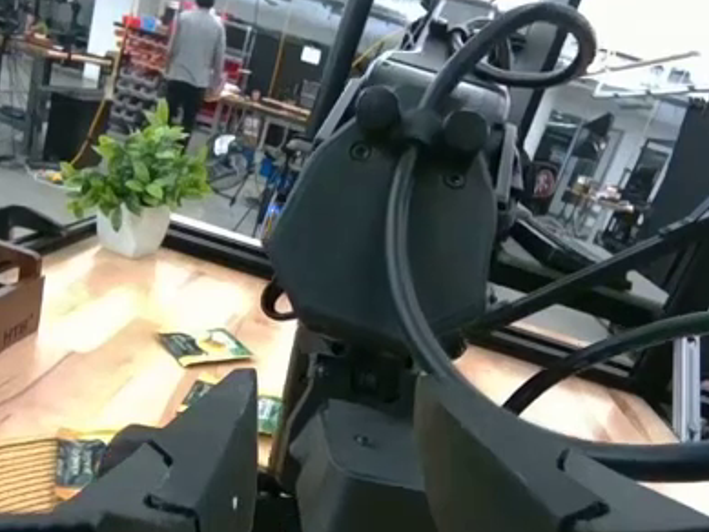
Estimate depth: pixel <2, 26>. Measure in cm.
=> 361.0cm
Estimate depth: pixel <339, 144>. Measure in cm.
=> 16.5cm
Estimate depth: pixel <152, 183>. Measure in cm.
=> 67.3cm
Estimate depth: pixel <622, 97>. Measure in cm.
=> 415.0cm
